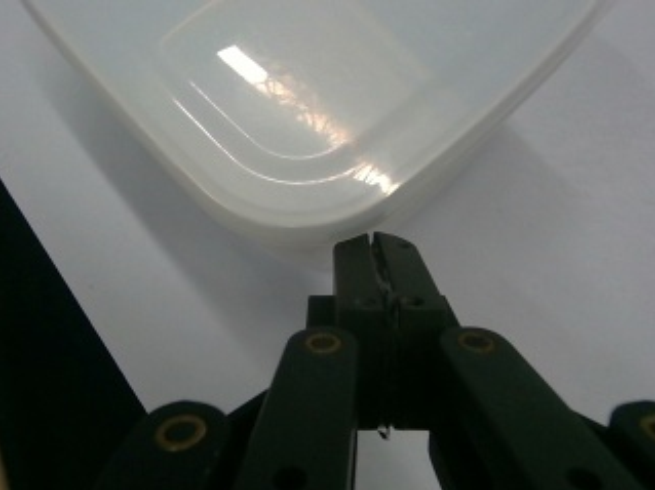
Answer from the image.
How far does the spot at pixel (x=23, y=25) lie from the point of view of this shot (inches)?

About 7.2 in

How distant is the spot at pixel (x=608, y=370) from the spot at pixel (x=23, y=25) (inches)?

About 10.0 in

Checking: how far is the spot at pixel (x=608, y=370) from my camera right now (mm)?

About 143 mm

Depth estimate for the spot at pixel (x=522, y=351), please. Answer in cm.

About 14.6 cm

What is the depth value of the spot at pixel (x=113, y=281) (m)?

About 0.158 m

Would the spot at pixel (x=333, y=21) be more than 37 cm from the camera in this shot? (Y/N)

N

